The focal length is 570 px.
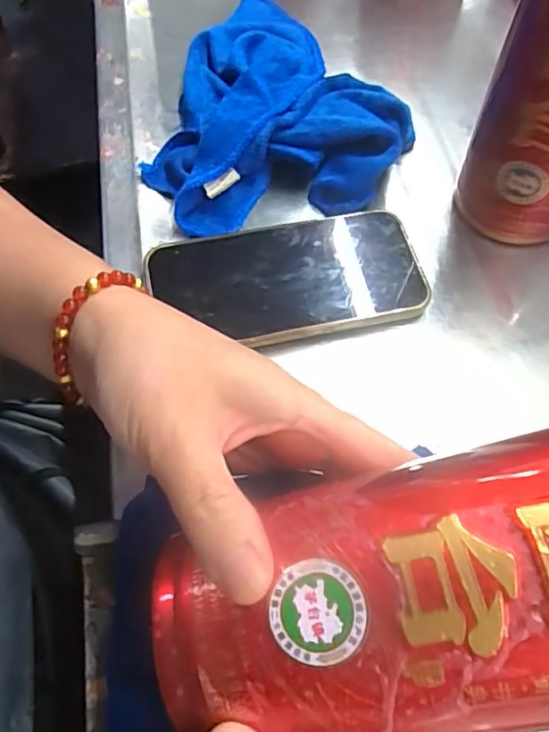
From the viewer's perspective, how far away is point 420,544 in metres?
0.159

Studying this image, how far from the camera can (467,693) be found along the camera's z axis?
14.9 cm

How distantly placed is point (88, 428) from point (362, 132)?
284 millimetres

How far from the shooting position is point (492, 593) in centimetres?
14.8

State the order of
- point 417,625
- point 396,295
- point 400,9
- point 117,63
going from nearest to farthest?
point 417,625
point 396,295
point 117,63
point 400,9

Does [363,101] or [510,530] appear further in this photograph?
[363,101]

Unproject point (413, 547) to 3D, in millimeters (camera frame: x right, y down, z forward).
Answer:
(39, 50, 159)

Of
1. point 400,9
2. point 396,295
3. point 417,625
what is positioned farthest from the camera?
point 400,9

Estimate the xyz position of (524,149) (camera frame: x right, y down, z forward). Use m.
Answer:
(0.130, -0.113, 0.299)

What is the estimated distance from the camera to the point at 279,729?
16.4 cm

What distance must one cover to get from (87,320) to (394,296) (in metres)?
0.181

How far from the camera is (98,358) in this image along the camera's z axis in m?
0.209

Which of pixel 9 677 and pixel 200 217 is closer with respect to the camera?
pixel 9 677

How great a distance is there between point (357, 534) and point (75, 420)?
314 millimetres

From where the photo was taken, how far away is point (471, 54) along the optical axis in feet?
1.444

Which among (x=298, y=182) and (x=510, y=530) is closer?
(x=510, y=530)

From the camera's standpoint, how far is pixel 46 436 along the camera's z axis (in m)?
0.405

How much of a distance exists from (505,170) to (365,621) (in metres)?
0.259

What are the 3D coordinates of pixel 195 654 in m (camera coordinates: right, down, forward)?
(-0.023, 0.083, 0.164)

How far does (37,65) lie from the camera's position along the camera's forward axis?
1337 millimetres

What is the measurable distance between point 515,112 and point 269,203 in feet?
0.512

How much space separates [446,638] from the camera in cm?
14.9

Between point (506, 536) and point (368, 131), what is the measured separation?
274 mm
